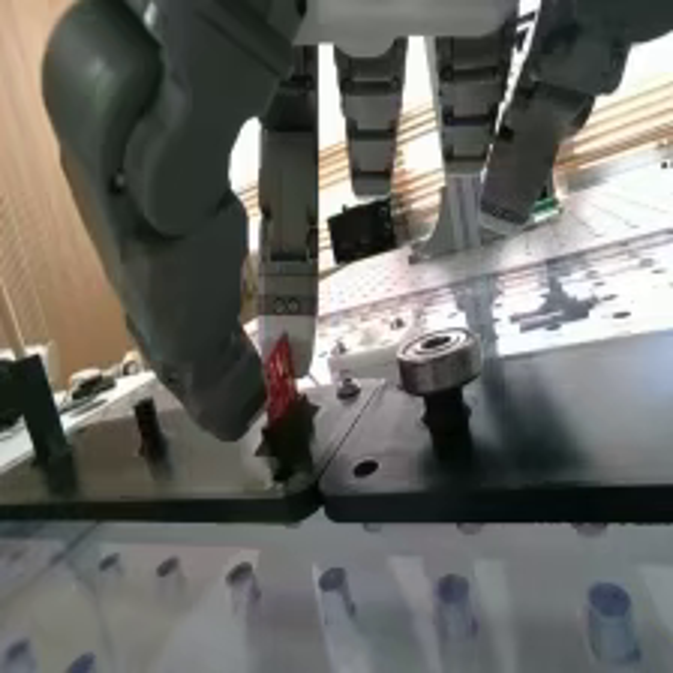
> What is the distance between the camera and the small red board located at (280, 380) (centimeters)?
roughly 14.7 centimeters
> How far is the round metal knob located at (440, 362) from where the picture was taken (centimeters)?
roughly 10.8 centimeters
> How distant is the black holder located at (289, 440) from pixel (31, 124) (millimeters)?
roughly 3184 millimeters
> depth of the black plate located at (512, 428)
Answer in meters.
roughly 0.103 meters
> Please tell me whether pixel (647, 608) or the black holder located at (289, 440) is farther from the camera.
the black holder located at (289, 440)
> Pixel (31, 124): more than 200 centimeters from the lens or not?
yes
